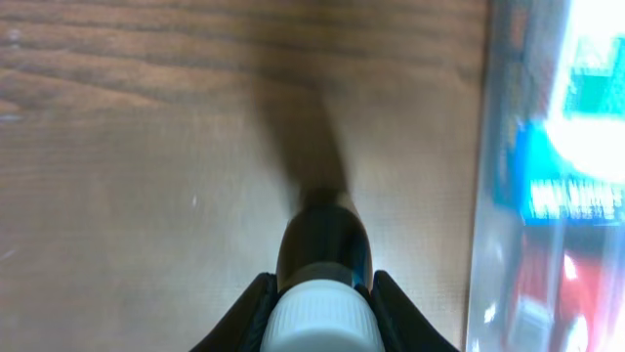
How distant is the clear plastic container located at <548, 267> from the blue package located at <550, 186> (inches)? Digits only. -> 2.8
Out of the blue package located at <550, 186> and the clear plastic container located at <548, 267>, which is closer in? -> blue package
